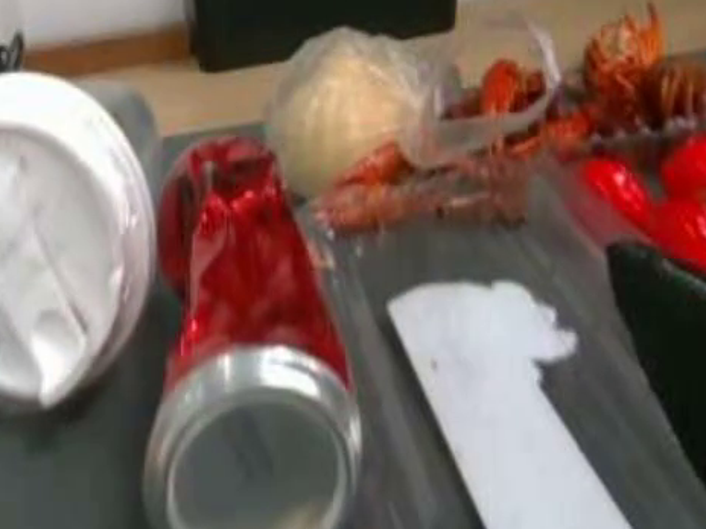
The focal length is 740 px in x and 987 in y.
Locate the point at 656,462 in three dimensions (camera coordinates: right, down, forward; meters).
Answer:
(0.084, 0.042, 0.228)

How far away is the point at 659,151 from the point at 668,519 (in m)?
0.175

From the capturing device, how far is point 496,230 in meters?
0.335

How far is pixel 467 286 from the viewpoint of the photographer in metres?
0.305

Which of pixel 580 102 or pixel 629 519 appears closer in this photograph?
pixel 629 519

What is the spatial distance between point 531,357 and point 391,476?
0.066 meters

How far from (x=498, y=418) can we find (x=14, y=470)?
0.157 m

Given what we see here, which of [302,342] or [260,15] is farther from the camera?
[260,15]

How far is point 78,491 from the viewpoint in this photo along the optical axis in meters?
0.228

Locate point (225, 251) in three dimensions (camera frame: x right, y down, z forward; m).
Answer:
(-0.038, -0.003, 0.219)

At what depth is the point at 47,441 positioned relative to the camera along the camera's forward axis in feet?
0.808

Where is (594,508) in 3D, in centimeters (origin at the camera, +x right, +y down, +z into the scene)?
(6.3, 4.9, 21.5)

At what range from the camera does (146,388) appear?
0.269 metres

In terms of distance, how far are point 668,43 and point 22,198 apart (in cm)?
49.4

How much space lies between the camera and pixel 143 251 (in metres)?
0.251

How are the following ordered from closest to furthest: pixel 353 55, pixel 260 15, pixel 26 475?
pixel 26 475 < pixel 353 55 < pixel 260 15

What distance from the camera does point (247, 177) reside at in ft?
0.832

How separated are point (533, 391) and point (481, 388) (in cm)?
1.6

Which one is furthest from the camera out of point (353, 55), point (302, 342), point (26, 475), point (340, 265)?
point (353, 55)

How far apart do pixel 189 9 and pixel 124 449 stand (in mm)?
443

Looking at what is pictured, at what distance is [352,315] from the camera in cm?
29.7

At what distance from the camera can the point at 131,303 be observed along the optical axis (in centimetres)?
25.4

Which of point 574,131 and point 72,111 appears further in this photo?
point 574,131
